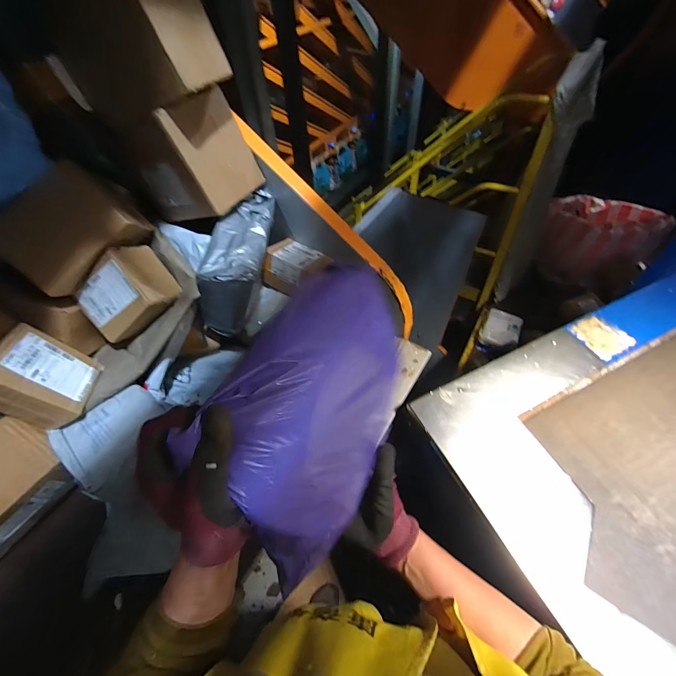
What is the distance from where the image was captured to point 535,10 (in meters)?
1.501

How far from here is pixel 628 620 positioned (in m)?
0.413

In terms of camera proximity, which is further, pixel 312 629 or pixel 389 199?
pixel 389 199

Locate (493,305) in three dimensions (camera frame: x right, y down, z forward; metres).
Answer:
(0.830, -0.174, 1.721)

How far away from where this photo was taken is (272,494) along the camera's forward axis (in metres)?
0.247

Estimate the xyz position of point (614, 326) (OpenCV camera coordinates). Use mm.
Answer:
(590, -24, 690)

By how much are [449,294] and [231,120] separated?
135.5cm

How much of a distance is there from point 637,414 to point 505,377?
0.244 meters

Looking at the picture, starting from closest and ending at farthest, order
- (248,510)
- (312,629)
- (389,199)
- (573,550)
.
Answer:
(248,510)
(312,629)
(573,550)
(389,199)

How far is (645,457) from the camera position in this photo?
1.805ft

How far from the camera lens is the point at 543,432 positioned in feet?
1.932

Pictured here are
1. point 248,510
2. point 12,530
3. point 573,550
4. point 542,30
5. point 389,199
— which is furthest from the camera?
point 542,30

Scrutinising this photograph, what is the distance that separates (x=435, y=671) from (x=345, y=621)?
0.264 ft

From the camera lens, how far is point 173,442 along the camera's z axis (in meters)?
0.224

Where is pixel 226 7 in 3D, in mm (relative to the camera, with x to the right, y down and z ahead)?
(-184, -547, 534)

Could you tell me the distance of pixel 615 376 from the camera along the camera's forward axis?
2.169 feet

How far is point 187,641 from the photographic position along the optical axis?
0.300m

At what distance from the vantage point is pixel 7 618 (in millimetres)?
541

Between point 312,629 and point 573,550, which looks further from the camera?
point 573,550

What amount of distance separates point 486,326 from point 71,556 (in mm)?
1676

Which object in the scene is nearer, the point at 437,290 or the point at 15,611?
the point at 15,611

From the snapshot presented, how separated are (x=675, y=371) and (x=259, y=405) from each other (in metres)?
0.856

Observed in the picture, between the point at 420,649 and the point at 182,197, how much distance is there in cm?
71.2
